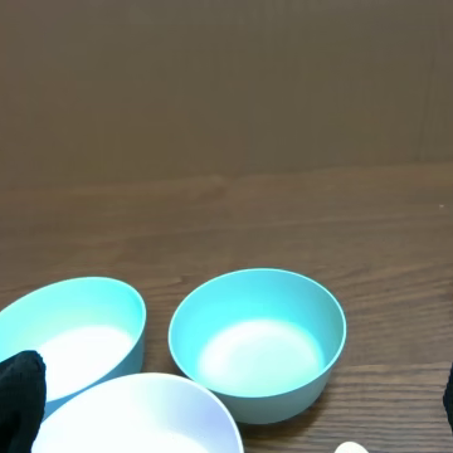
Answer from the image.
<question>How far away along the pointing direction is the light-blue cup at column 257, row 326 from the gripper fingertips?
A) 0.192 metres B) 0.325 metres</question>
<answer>A)</answer>
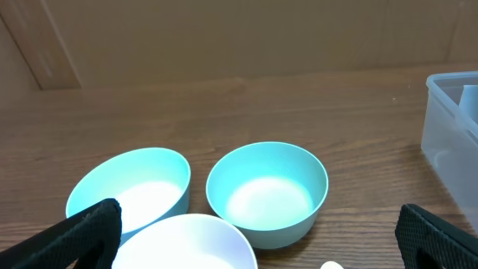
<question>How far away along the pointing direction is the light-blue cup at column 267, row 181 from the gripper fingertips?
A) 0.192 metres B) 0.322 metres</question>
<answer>A)</answer>
